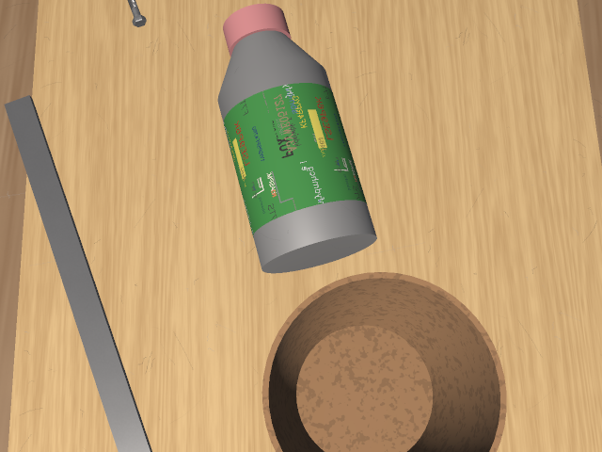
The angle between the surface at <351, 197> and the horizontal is 44°.
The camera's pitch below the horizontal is 76°.
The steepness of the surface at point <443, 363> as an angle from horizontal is 80°.
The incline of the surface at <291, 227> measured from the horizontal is 23°.
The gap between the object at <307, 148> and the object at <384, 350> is 0.02 m.
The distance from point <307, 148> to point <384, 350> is 0.10 m.
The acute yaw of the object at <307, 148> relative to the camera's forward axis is 15°.
